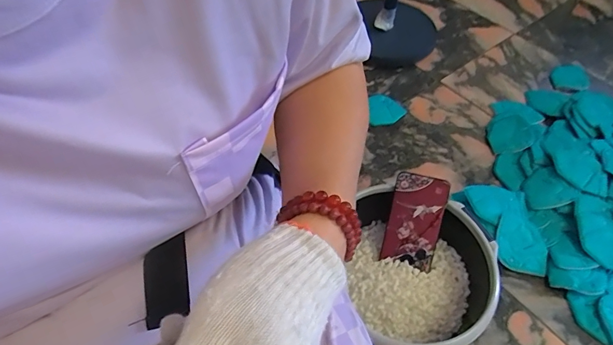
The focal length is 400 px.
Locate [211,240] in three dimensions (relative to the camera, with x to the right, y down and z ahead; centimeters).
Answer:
(-7.9, 5.7, 33.1)

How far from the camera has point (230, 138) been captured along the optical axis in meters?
0.23

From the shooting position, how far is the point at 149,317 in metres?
0.29

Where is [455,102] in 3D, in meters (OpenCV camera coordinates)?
(0.420, -0.198, 1.124)

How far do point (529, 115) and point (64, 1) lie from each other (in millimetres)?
1145

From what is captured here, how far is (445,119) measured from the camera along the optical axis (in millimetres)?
1076

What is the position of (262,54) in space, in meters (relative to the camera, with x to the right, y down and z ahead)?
(-0.026, -0.069, 0.235)

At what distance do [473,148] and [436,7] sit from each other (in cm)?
68.4

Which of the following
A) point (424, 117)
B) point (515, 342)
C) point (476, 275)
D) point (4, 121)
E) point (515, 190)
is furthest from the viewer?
point (424, 117)

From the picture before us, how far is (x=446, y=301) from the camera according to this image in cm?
58.4

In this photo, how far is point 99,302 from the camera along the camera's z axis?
0.29 m

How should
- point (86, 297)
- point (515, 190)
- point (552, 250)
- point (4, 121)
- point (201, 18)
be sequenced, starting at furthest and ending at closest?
point (515, 190), point (552, 250), point (86, 297), point (201, 18), point (4, 121)

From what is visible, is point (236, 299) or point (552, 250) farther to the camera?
point (552, 250)

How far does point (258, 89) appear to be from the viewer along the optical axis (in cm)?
24.2

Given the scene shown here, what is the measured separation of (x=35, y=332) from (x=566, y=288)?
2.862 ft

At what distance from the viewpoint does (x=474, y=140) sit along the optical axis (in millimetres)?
1032

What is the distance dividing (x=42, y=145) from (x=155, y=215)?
8.0cm

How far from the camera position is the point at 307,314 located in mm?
202

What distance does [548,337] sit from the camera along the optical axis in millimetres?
749

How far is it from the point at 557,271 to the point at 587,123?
0.44 m

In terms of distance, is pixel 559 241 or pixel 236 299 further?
pixel 559 241

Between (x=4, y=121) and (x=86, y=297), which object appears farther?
(x=86, y=297)

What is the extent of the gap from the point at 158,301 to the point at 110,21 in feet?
0.65
